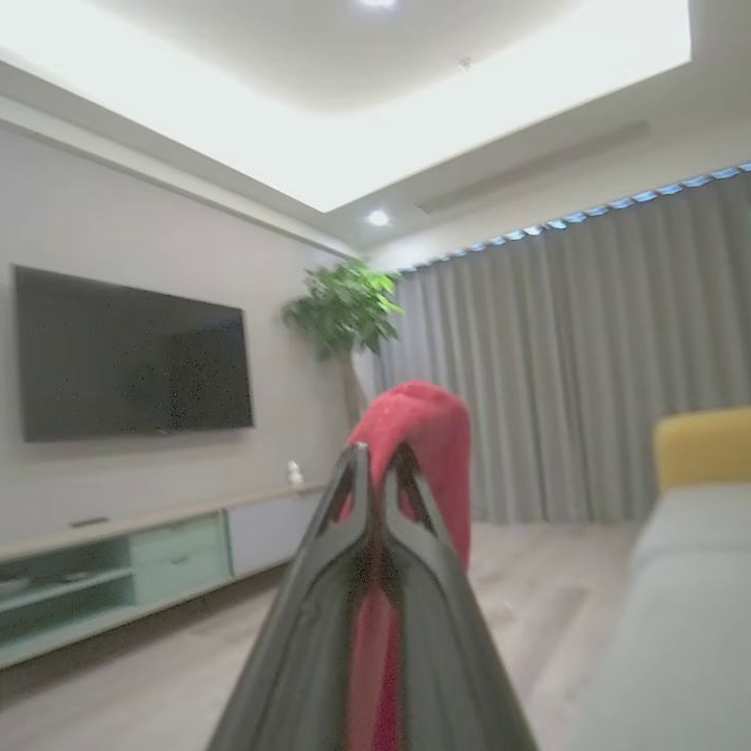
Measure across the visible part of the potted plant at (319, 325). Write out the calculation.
True size ≈ 70.3 cm
Edges: (284, 309), (379, 352)
Size in pixels = sqrt((379 - 284)^2 + (352 - 309)^2) = 104 px
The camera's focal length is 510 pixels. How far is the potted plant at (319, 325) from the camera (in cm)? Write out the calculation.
Depth = focal length * true size / size in pixels = 510 * 70.3 / 104 = 344.7 cm
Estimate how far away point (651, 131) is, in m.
3.009
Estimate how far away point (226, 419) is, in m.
2.856
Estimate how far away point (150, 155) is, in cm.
269.8
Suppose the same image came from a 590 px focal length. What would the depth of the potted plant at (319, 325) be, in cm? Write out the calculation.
Depth = focal length * true size / size in pixels = 590 * 70.3 / 104 = 398.8 cm
